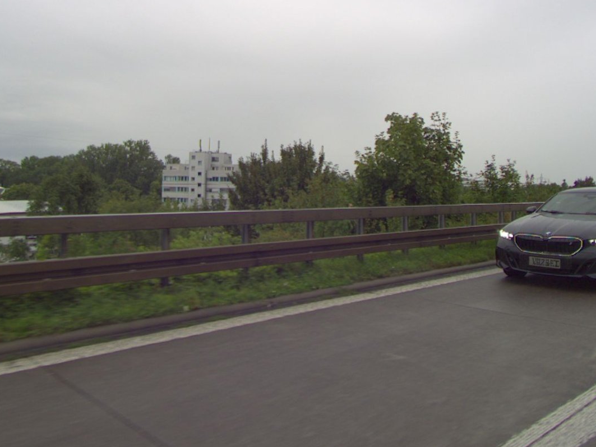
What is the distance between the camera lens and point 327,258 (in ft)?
31.4

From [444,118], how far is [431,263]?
35.7 ft

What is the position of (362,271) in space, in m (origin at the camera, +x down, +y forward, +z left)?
(0.72, 9.05, -1.00)

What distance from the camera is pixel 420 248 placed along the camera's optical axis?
11.5 m

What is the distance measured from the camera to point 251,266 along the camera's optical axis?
8.13 metres

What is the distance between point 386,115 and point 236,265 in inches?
562

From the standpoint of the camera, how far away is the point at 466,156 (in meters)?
20.1

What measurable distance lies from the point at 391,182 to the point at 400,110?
3177mm

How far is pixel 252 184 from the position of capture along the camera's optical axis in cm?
2334

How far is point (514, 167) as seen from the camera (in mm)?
24995

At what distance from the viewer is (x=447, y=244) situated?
1178 centimetres

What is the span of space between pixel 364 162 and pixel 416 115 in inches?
90.2

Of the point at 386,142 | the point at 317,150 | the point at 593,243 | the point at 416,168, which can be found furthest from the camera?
the point at 317,150

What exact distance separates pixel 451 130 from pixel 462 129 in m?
0.48

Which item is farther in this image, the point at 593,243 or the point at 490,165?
the point at 490,165

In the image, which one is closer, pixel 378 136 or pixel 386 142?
pixel 378 136

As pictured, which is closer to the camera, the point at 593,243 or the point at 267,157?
the point at 593,243

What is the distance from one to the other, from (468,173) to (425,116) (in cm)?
274

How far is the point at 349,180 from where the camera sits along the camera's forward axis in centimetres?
1967

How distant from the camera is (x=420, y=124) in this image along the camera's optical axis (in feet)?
61.0

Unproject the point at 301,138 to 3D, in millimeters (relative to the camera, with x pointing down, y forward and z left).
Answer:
(-3566, 24125, -123)

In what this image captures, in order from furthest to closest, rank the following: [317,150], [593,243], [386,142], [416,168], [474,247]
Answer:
[317,150], [386,142], [416,168], [474,247], [593,243]

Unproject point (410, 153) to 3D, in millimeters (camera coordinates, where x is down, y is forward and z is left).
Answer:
(-2149, 18138, -3537)
